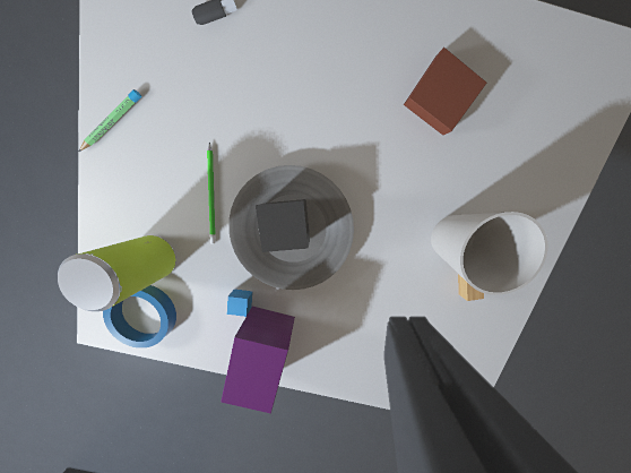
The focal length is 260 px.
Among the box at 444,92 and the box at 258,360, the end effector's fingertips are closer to the box at 258,360.
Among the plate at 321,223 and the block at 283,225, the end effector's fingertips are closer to the block.
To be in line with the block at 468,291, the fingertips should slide 18.1 centimeters to the right.
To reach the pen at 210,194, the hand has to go left.
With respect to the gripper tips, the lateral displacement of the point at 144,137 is 27.2 centimeters to the left.
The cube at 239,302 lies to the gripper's left.
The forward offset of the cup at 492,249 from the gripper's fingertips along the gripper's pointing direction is 24.1 centimeters.
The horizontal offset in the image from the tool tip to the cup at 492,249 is 19.2 centimeters to the right.
